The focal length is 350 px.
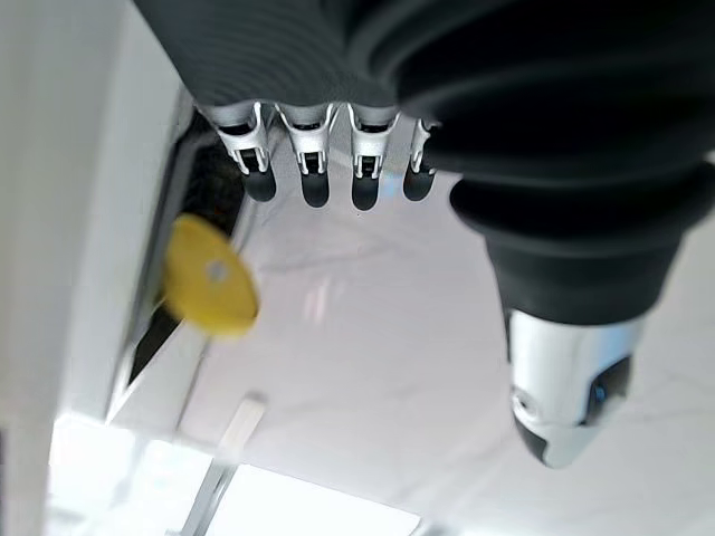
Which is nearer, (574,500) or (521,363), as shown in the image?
(521,363)

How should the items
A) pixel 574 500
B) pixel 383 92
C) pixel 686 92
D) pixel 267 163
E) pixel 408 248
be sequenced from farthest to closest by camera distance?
pixel 574 500 > pixel 408 248 > pixel 267 163 > pixel 383 92 > pixel 686 92

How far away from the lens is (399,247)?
76.6 cm

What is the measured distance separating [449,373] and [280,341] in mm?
439

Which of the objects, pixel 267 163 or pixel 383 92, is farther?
pixel 267 163

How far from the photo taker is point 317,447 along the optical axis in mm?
1002

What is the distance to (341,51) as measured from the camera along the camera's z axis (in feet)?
0.200

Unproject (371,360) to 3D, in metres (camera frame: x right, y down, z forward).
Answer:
(0.015, 0.185, 0.883)

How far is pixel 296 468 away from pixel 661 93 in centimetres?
116.6

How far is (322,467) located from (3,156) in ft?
3.396

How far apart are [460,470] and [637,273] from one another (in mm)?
1169

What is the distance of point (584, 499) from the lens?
3.622ft

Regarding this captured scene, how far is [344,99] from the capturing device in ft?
0.253

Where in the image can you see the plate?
(210, 293)

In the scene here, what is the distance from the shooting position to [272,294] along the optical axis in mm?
803

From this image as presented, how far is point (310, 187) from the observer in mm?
183

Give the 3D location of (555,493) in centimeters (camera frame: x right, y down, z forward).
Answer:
(59.4, 64.5, 109.5)

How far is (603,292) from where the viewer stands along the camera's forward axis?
65 millimetres
